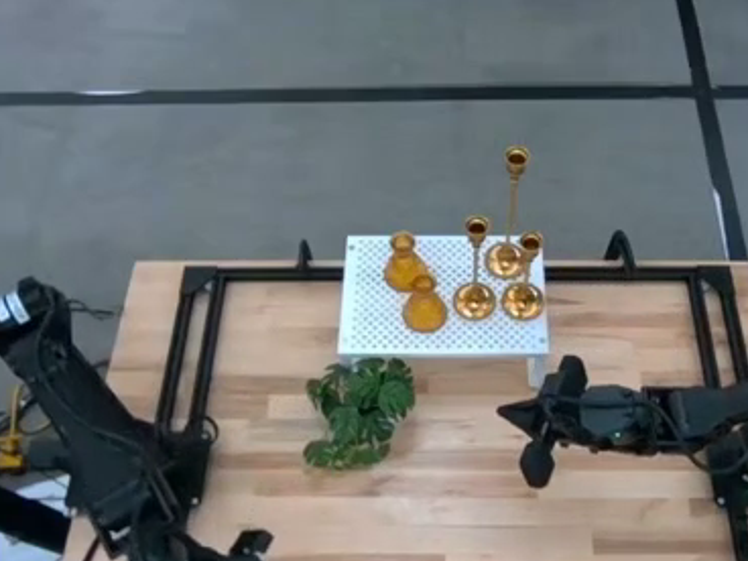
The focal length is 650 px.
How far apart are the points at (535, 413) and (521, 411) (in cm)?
3.5
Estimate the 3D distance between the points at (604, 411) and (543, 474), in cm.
12.9
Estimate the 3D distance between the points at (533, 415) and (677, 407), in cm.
18.1
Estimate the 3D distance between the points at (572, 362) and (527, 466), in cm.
16.8
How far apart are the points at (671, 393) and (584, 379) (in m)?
0.146
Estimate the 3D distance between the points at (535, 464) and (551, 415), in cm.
6.6
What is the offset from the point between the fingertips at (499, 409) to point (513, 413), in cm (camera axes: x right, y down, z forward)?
1.7, 0.4, -2.6
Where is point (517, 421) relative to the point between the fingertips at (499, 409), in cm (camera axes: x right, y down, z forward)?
2.4, 1.5, -2.0
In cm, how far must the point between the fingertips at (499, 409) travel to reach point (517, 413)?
3.7
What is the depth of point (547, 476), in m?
0.833
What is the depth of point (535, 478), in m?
0.828
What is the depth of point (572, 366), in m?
0.889
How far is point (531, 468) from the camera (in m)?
0.811
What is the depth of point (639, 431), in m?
0.767
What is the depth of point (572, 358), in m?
0.897
